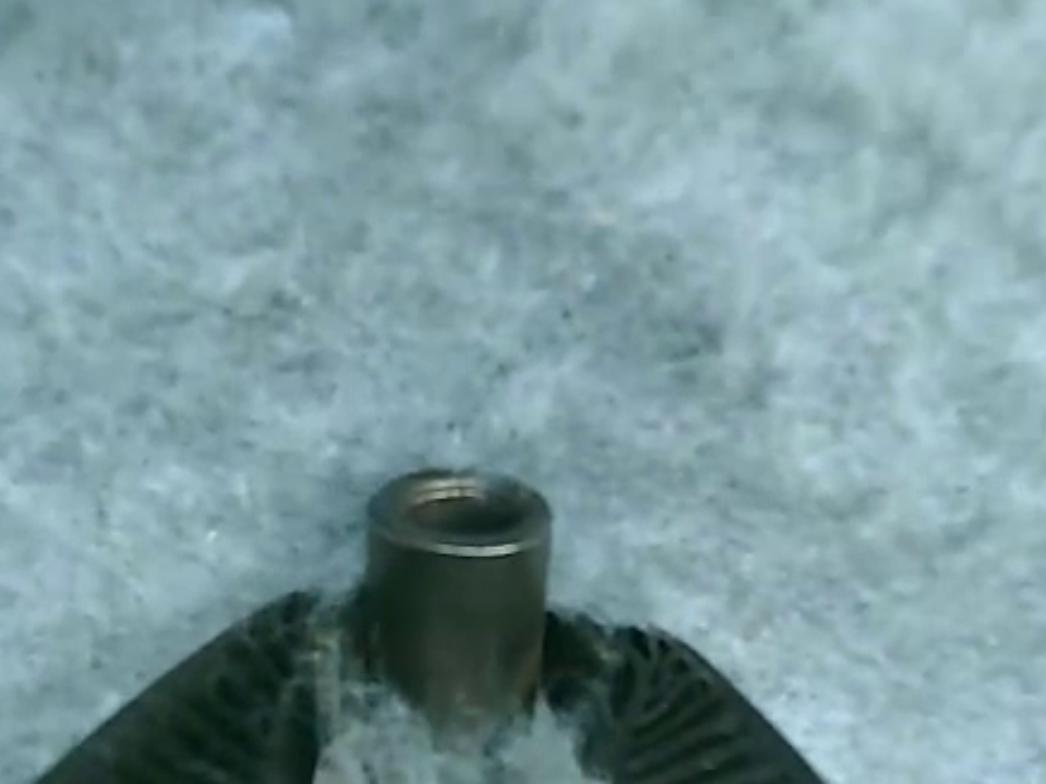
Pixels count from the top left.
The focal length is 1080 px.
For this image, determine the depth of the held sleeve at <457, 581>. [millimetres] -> Approx. 100 millimetres.
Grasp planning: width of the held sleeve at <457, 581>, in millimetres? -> Approx. 18 millimetres.
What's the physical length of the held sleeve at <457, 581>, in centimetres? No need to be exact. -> Approx. 3 centimetres.
